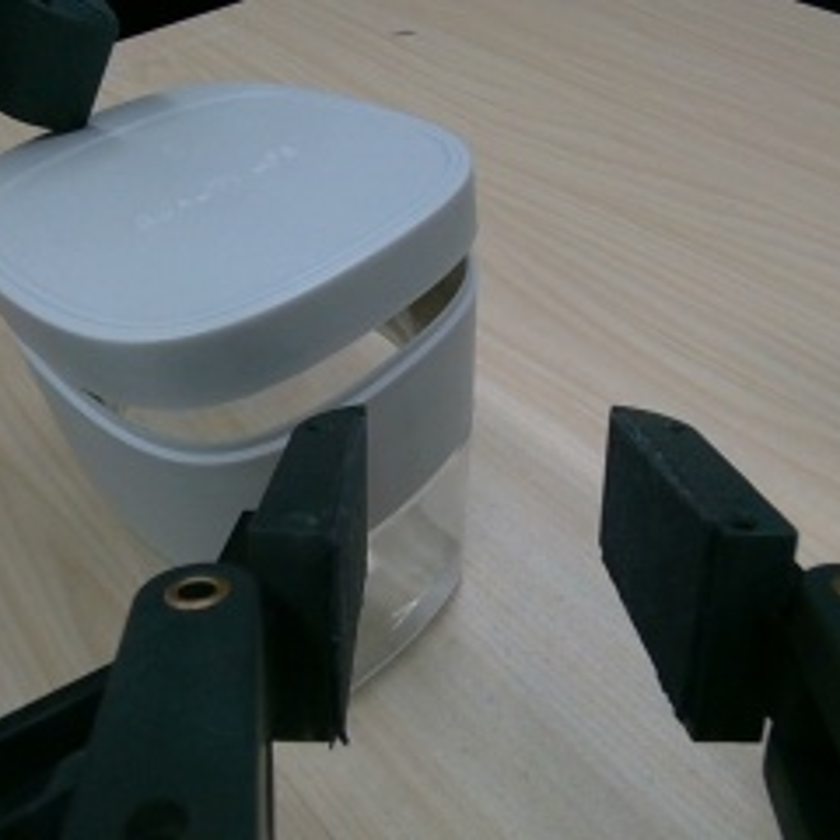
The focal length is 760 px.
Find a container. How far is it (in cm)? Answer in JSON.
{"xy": [215, 243], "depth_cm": 12.1}
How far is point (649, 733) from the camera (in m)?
0.182
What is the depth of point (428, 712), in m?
0.186
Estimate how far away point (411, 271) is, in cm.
12.3
